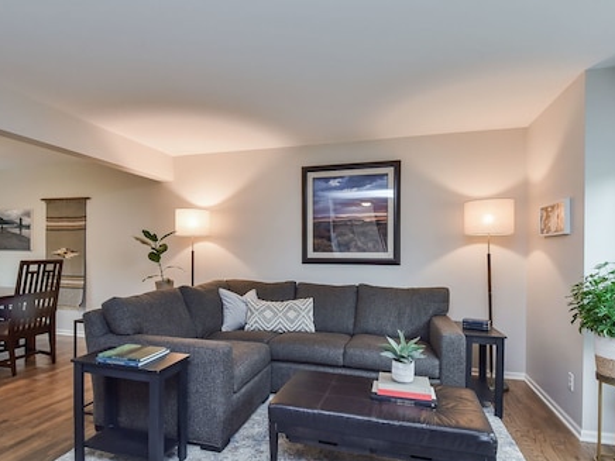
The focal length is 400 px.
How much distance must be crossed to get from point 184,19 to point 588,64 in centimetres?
245

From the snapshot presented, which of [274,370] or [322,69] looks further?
[274,370]

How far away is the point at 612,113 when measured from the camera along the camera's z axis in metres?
2.69

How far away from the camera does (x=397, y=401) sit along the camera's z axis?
2113mm

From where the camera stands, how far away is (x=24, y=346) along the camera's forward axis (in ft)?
13.7

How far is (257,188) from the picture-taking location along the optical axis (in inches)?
182

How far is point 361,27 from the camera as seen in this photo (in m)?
2.23

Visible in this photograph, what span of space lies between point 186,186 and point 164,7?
3.06 meters

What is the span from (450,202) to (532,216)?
2.34 ft

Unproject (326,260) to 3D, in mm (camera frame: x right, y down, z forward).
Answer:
(195, 330, 4358)

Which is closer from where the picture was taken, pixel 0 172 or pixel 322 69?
pixel 322 69

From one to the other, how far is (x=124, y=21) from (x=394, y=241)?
302 cm

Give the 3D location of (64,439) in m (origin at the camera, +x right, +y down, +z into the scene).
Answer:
(-1.55, 1.33, 2.39)

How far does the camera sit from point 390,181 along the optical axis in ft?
13.9

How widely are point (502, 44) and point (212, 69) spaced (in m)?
1.75

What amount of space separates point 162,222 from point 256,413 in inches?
117

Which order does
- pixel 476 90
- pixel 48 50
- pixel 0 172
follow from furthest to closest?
pixel 0 172
pixel 476 90
pixel 48 50

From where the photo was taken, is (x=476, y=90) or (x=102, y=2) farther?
(x=476, y=90)

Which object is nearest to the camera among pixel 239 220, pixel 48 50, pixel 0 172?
pixel 48 50

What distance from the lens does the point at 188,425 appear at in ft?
7.68

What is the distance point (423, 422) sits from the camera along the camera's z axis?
74.0 inches

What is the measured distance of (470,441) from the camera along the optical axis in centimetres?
180

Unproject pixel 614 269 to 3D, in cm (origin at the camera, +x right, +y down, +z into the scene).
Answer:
(182, 24, 250)
